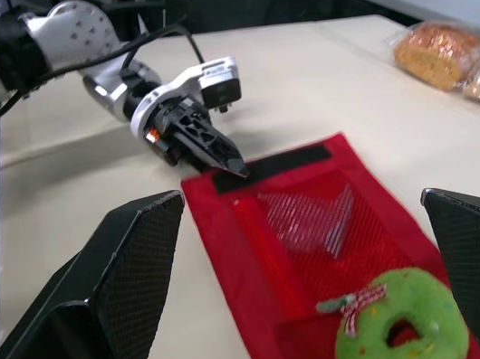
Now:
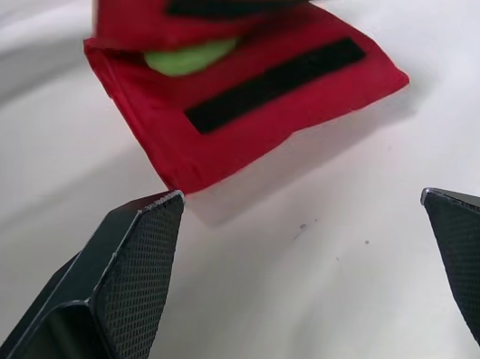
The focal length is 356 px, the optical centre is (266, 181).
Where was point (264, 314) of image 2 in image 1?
out of view
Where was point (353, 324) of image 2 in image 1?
out of view
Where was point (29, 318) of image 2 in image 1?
on the gripper
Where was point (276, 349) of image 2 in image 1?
out of view
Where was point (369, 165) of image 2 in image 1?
out of view
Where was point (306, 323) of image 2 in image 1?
out of view
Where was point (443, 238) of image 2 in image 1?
on the gripper
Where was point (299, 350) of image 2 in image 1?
out of view
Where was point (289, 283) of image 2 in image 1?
out of view
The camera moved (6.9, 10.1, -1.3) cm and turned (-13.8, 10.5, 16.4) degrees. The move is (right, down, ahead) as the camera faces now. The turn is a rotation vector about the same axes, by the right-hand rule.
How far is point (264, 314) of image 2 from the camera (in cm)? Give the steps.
In image 1: out of view, so can't triangulate
Depth: about 17.5 cm
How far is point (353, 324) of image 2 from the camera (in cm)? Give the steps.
In image 1: out of view, so can't triangulate
Depth: about 17.2 cm
